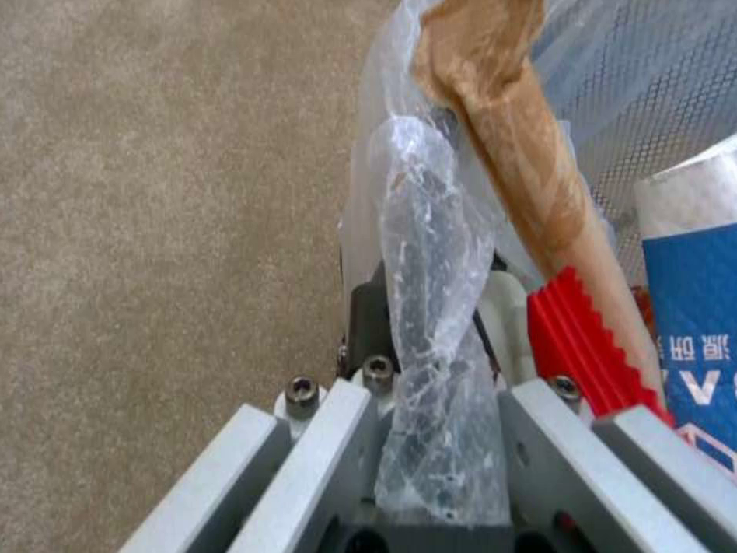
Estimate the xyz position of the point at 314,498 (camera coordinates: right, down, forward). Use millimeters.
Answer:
(-9, 28, 64)

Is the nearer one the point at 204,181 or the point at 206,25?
the point at 204,181

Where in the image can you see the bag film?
(436, 325)

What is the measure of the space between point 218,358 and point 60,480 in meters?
0.130

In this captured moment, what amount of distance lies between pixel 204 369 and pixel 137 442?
2.59 inches

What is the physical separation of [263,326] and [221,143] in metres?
0.204

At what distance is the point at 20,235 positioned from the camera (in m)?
0.383

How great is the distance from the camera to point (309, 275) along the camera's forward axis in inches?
16.08

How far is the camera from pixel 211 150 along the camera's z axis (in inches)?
18.41

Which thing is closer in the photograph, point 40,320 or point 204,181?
point 40,320

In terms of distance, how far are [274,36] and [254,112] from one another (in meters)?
0.139

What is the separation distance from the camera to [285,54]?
1.877 feet

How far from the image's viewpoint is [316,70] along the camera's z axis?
22.21 inches

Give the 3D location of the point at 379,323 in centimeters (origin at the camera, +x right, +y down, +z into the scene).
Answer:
(0.3, 1.0, 10.8)

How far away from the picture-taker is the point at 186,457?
0.313 metres

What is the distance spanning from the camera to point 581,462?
6.7 centimetres

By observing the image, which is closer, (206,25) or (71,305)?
(71,305)

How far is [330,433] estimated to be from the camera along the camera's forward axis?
0.076 meters
